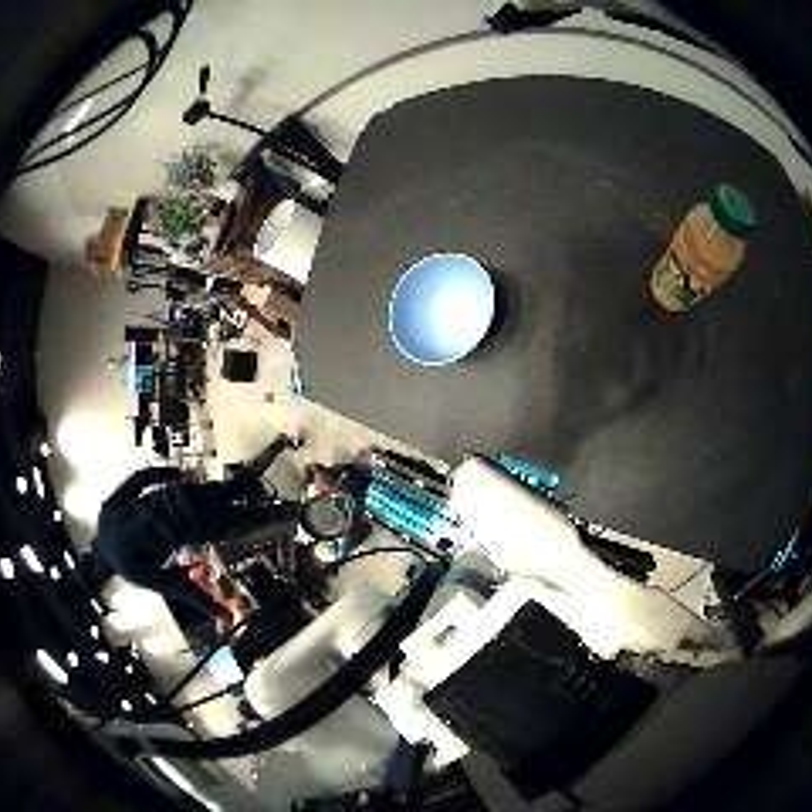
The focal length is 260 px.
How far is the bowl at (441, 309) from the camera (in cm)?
40.0
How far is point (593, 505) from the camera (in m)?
0.314
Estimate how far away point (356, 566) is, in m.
1.745
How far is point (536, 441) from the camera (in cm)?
35.5
